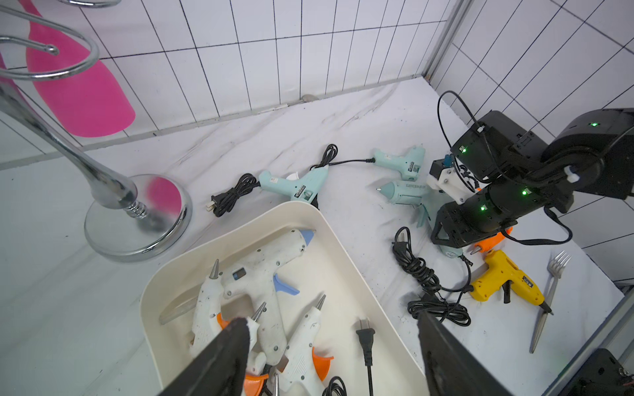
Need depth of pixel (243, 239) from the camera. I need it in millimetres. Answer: 339 mm
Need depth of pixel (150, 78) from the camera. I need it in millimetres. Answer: 395 mm
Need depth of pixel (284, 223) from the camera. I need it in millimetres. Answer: 378 mm
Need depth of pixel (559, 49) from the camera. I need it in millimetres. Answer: 468 mm
